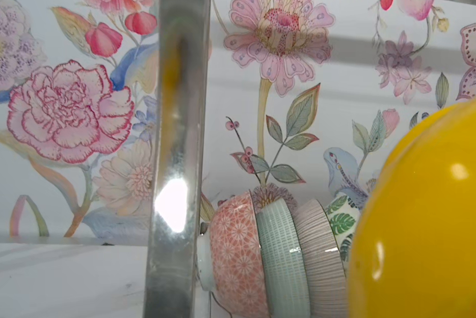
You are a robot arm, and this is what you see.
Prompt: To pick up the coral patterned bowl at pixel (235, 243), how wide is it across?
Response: 4.3 cm

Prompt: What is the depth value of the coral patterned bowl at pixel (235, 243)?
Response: 29.0 cm

